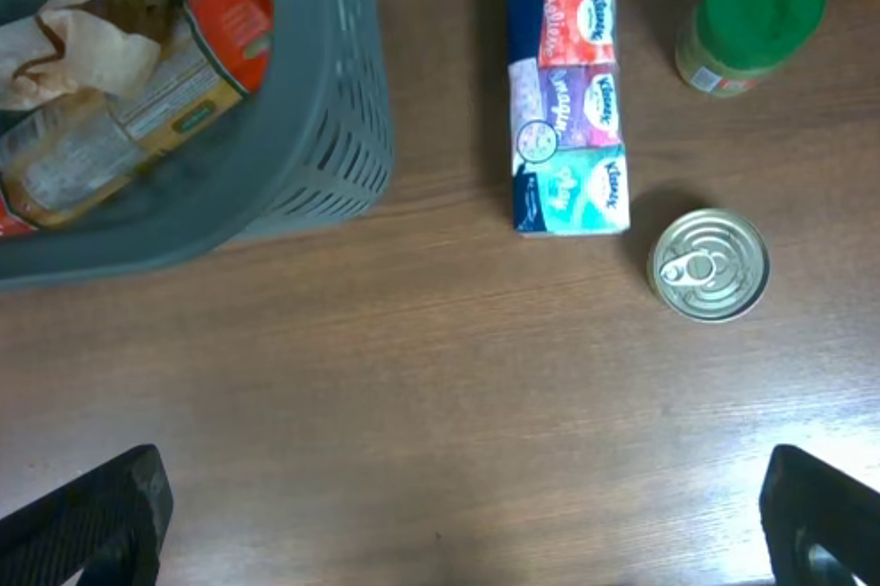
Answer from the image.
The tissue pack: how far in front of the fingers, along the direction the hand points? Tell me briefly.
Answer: 31.3 cm in the pointing direction.
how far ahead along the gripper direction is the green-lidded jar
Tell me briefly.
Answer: 29.4 cm in the pointing direction.
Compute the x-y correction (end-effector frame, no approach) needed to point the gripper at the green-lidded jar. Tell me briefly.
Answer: 16.2 cm right and 6.3 cm up in the gripper frame.
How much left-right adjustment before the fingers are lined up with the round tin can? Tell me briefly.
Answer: 15.9 cm right.
